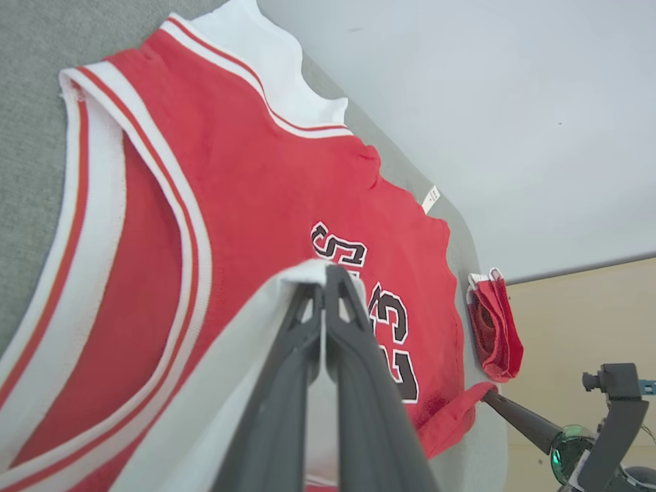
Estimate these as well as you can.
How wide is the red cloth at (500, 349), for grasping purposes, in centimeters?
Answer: My estimate is 5.5 cm.
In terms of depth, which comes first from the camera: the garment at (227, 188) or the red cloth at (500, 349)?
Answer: The closer one is the garment.
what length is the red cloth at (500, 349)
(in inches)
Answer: 5.4 in or so.
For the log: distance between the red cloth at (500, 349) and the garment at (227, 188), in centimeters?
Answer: Approximately 42.1 cm.
